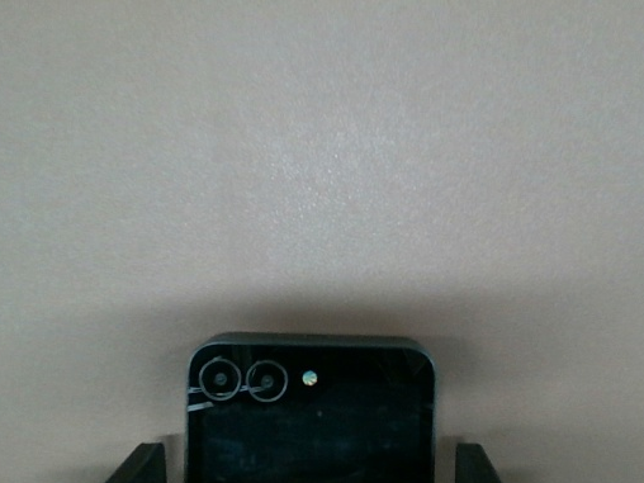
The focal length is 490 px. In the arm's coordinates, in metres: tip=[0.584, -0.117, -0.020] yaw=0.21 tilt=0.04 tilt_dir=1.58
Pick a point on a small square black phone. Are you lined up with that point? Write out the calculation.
Small square black phone: at (309, 454)
Spot straight below the gripper: (311, 454)
Gap right in the picture ≈ 0.002 m
Gap up in the picture ≈ 0.013 m
Picture right, in the arm's axes = (cos(yaw), sin(yaw)) = (cos(0.21), sin(0.21)) = (0.978, 0.208)
Picture up, in the arm's axes = (-sin(yaw), cos(yaw)) = (-0.208, 0.978)
Move = gap right · picture right + gap up · picture up = 0.002 · (0.978, 0.208) + 0.013 · (-0.208, 0.978) = (-0.001, 0.013) m
Goal = tip + move = (0.584, -0.117) + (-0.001, 0.013) = (0.583, -0.104) m
Length of the move = √((-0.001)² + 0.013²) = 0.013 m
Lined up (within 0.02 m)? 0.013 < 0.02, so yes
